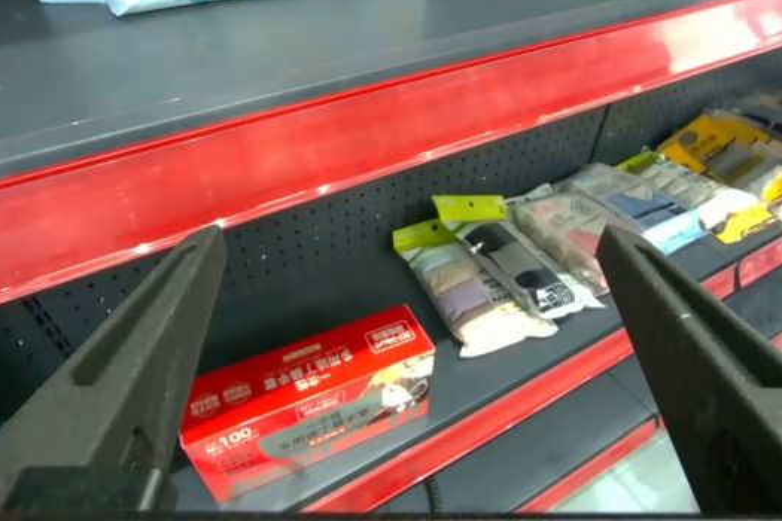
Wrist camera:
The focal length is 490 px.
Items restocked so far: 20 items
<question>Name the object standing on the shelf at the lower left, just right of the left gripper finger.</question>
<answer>It is a red cardboard box with white printing on it.</answer>
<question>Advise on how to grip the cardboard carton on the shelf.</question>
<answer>Grip gently to avoid crushing it.</answer>
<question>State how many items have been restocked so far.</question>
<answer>So far, 20 items have been restocked.</answer>
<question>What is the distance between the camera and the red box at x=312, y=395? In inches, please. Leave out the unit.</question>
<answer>17.6</answer>
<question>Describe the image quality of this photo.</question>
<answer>The image is somewhat soft, with bright reflections on the glossy shelf edge.</answer>
